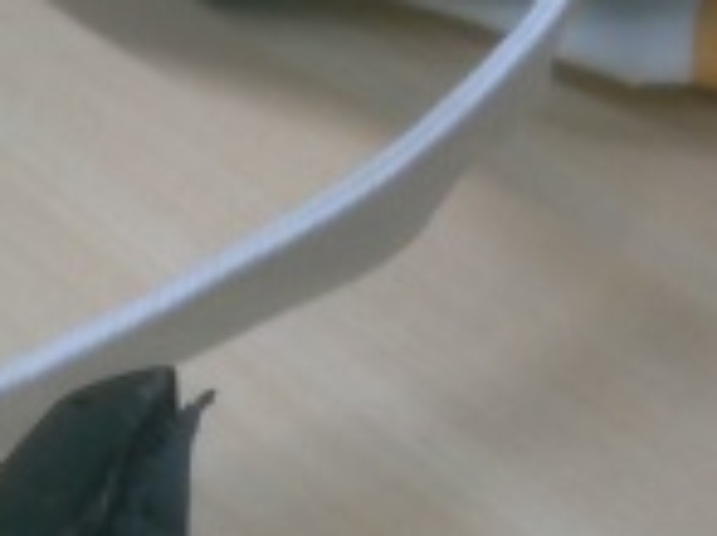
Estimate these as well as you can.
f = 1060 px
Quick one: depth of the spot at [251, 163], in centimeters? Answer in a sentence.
The camera sees the spot at [251, 163] at a depth of 19.9 centimeters.
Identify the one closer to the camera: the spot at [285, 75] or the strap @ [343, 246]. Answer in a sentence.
Looking at the spot at [285, 75] and the strap @ [343, 246], what sits nearer the lens is the strap @ [343, 246].
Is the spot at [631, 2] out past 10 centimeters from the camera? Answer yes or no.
Yes
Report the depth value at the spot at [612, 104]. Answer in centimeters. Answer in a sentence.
From the lens, the spot at [612, 104] is about 20.0 centimeters away.
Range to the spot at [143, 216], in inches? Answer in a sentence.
The distance between the lens and the spot at [143, 216] is 7.6 inches.
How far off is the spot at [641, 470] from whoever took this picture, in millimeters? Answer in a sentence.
From the viewpoint of this photo, the spot at [641, 470] is 153 millimeters away.
